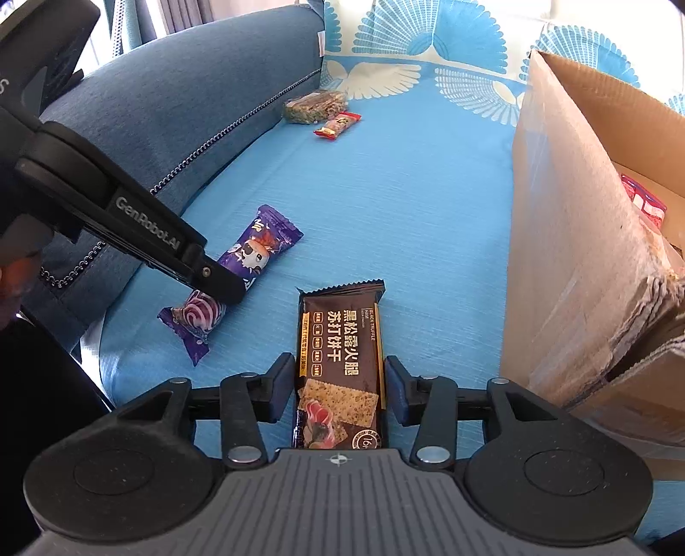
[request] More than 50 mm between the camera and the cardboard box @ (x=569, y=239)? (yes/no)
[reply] yes
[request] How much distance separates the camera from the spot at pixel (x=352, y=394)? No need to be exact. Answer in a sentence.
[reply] In this image, the depth of the spot at pixel (x=352, y=394) is roughly 129 mm.
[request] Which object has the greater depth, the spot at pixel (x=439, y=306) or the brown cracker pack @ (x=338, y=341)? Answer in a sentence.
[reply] Looking at the spot at pixel (x=439, y=306) and the brown cracker pack @ (x=338, y=341), the one further back is the spot at pixel (x=439, y=306).
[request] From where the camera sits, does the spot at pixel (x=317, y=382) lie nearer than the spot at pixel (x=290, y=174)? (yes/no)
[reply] yes
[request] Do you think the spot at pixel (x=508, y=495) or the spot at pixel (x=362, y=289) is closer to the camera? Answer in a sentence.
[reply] In the comparison between the spot at pixel (x=508, y=495) and the spot at pixel (x=362, y=289), the closer to the camera is the spot at pixel (x=508, y=495).
